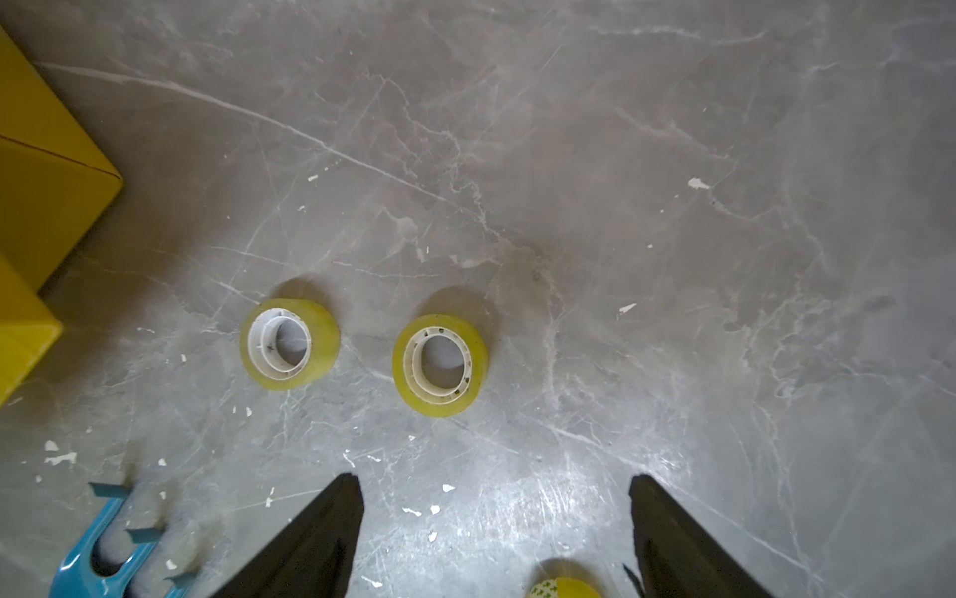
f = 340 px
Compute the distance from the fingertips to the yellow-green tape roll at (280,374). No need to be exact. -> About 140 mm
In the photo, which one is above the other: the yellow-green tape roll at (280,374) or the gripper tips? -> The yellow-green tape roll at (280,374)
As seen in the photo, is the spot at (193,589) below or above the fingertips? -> Below
